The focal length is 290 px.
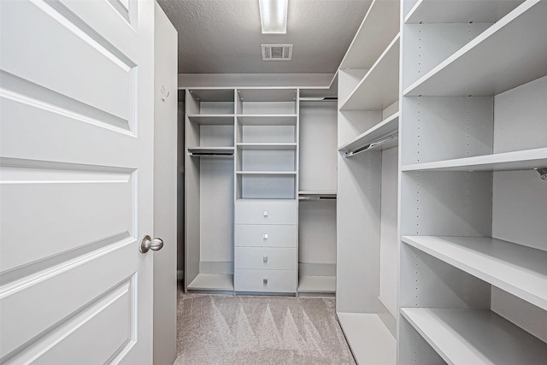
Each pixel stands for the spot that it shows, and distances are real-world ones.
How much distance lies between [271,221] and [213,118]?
3.97ft

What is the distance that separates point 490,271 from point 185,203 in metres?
2.58

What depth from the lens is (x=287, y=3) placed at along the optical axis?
6.30 feet

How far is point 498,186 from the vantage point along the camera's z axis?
1135 mm

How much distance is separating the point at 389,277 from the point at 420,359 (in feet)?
3.61

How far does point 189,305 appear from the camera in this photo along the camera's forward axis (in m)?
2.63

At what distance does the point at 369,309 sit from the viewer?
2424mm

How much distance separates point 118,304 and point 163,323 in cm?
91

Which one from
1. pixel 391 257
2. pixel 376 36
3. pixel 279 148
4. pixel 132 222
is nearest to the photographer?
pixel 132 222

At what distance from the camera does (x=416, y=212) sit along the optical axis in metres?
1.20

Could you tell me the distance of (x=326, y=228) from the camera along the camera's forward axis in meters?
3.25

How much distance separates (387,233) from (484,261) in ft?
4.79

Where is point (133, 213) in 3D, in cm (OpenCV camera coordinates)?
(-43, 9, 89)

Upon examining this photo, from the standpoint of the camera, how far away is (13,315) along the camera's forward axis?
48 centimetres

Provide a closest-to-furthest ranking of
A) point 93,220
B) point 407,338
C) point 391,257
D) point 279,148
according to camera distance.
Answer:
point 93,220, point 407,338, point 391,257, point 279,148

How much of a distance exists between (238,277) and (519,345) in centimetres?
225

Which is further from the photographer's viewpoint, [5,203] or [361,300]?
[361,300]

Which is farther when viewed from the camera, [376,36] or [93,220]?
[376,36]

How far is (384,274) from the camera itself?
2.35 m

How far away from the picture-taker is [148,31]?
3.23 feet

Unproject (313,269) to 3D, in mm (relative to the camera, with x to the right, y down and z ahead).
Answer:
(446, 979, 3242)

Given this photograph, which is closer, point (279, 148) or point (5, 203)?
point (5, 203)

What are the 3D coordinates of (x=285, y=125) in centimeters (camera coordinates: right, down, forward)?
(14, -64, 321)
